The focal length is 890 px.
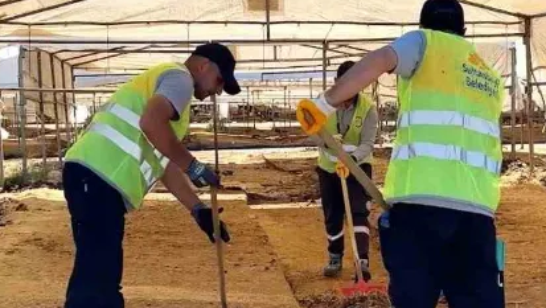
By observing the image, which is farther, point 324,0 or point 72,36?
point 72,36

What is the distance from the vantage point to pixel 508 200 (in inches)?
479

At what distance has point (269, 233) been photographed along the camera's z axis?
10178 mm

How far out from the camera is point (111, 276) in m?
4.02

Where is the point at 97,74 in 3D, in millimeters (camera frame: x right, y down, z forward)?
(-4918, -2208, 25601)

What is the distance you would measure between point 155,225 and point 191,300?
4138 millimetres

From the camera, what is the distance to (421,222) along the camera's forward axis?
3.37 m

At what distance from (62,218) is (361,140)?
4.82 metres

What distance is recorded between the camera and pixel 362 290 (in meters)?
6.24

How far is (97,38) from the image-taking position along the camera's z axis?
47.3 ft

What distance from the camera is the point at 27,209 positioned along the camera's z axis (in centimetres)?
1113

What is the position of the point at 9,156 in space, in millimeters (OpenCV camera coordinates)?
(-6954, 91, 24152)

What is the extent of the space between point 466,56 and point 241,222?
727 centimetres

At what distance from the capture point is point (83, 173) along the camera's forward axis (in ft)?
13.2

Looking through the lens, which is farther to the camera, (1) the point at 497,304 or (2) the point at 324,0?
(2) the point at 324,0

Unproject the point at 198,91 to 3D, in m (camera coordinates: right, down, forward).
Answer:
(-0.34, -0.29, 4.23)

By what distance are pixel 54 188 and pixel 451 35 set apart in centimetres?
1087

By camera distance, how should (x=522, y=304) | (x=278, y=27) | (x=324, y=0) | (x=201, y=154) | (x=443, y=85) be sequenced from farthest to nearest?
(x=201, y=154)
(x=278, y=27)
(x=324, y=0)
(x=522, y=304)
(x=443, y=85)

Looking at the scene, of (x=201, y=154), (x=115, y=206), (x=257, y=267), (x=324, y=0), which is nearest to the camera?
(x=115, y=206)

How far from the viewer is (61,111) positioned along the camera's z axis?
28.4 m

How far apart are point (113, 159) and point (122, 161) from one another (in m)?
0.04

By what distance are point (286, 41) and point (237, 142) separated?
1182 centimetres

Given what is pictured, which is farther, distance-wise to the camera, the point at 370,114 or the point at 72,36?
the point at 72,36
